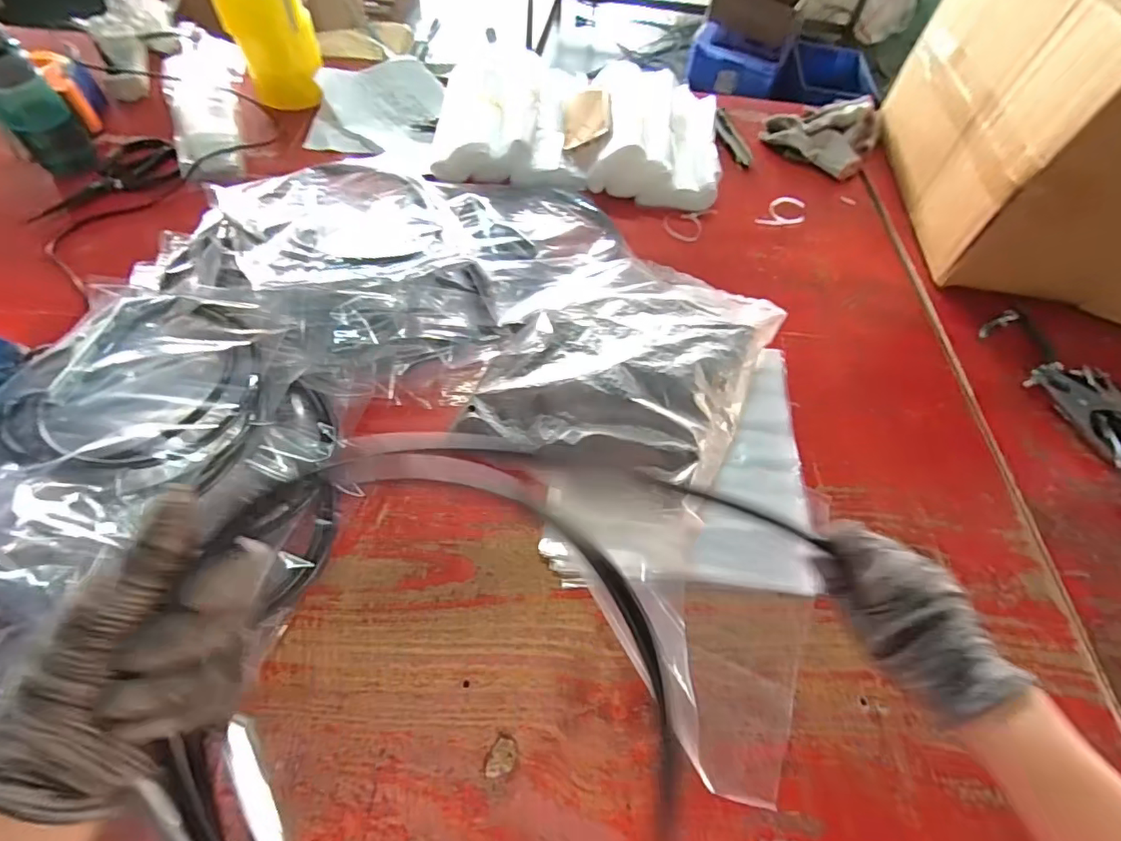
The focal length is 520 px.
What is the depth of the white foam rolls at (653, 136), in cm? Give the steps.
Edges: (658, 70), (658, 208)
Actual size ≈ 22.6 cm
Size in pixels = 208 - 70 = 138 px
Depth = focal length * actual size / size in pixels = 520 * 22.6 / 138 = 85.2 cm
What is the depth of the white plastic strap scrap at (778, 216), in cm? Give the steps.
Edges: (755, 219), (805, 219)
Actual size ≈ 8.0 cm
Size in pixels = 805 - 755 = 50 px
Depth = focal length * actual size / size in pixels = 520 * 8.0 / 50 = 83.2 cm
